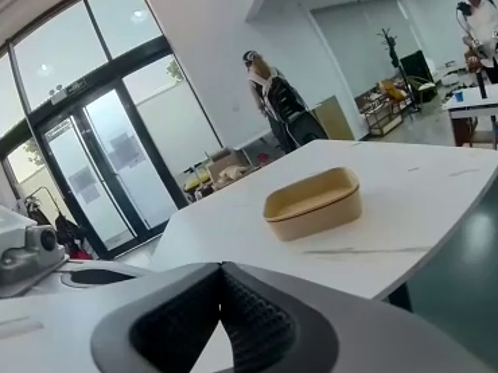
width of the container seen at (314, 216) in scene	6.0 in.
